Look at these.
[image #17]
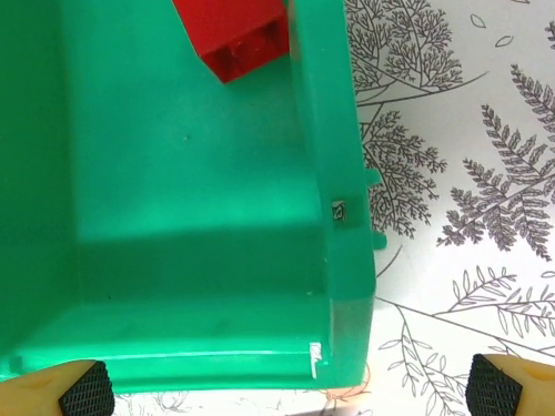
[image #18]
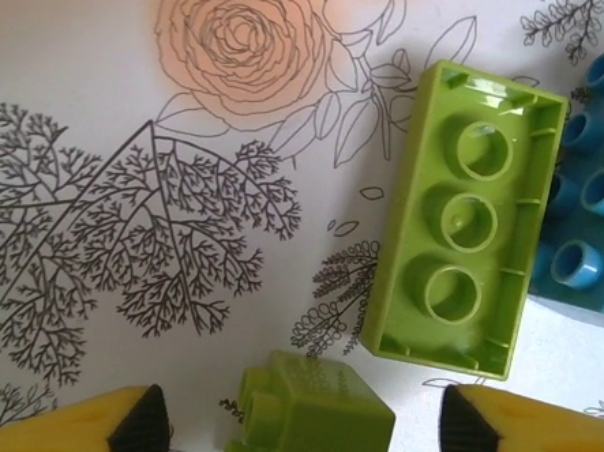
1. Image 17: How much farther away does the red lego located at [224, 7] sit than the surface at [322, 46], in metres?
Roughly 0.048 m.
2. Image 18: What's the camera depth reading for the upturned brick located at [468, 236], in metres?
About 0.117 m.
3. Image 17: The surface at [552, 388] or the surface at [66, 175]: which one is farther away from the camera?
That's the surface at [66, 175].
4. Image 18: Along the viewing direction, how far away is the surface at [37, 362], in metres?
It's 0.112 m away.
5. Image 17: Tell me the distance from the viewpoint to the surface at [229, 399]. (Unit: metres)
0.173 m, roughly.
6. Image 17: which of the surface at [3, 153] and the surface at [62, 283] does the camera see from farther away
The more distant is the surface at [62, 283].
